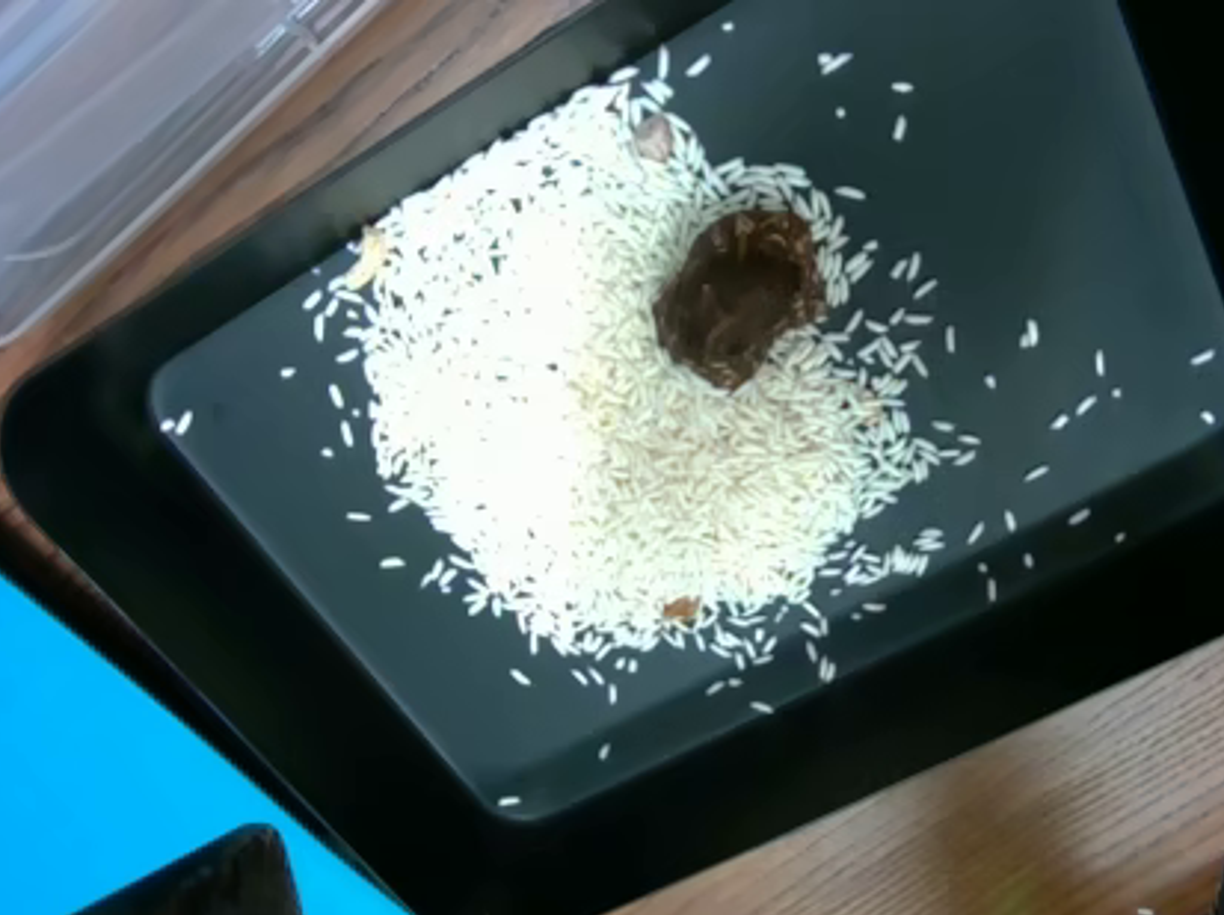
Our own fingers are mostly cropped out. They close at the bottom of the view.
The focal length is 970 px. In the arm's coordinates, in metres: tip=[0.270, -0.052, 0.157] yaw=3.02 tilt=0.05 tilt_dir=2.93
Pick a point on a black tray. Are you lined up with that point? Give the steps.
Black tray: pixel (348, 667)
Spot straight below the gripper: (721, 408)
Error right in the picture ~ -0.106 m
Error up in the picture ~ -0.079 m
Picture right, in the arm's axes = (cos(yaw), sin(yaw)) = (cos(3.02), sin(3.02)) = (-0.993, 0.121)
Picture up, in the arm's axes = (-sin(yaw), cos(yaw)) = (-0.121, -0.993)
Move = error right * picture right + error up * picture up = -0.106 * (-0.993, 0.121) + (-0.079) * (-0.121, -0.993) = (0.115, 0.066) m
Goal = tip + move = (0.270, -0.052) + (0.115, 0.066) = (0.385, 0.014) m
Length of the move = sqrt(0.115**2 + 0.066**2) = 0.133 m
Lined up (within 0.02 m)? 0.133 >= 0.02, so no
